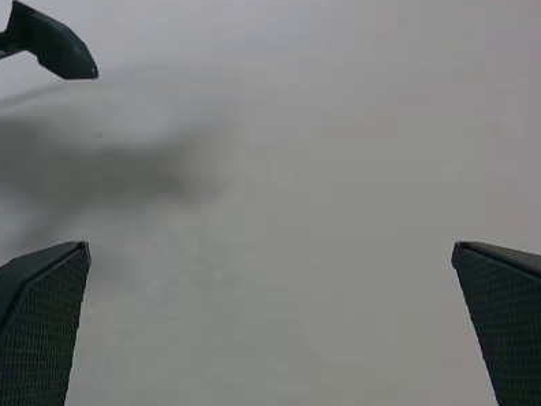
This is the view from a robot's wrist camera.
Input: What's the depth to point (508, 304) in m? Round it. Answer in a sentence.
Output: The picture puts point (508, 304) at a depth of 0.09 meters.
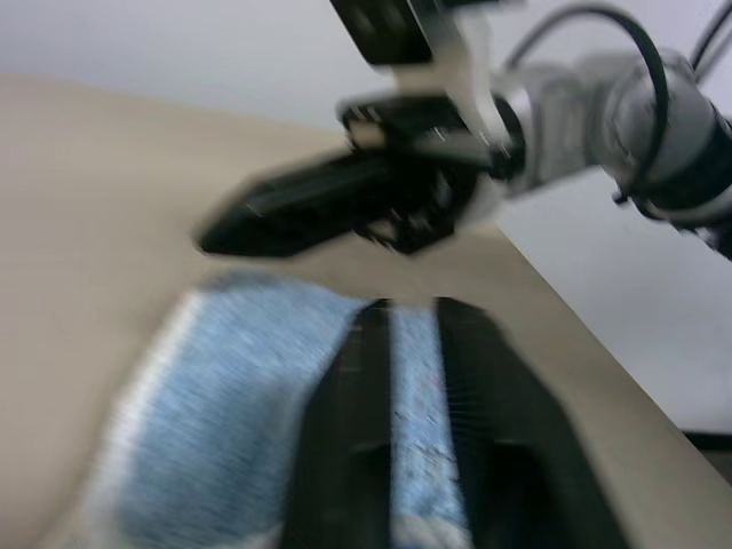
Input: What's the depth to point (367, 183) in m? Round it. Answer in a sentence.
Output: The picture puts point (367, 183) at a depth of 0.17 meters.
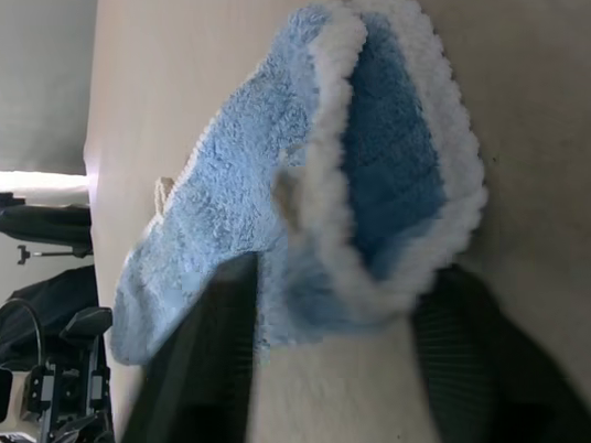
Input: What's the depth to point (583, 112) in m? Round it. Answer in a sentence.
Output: The picture puts point (583, 112) at a depth of 0.07 meters.
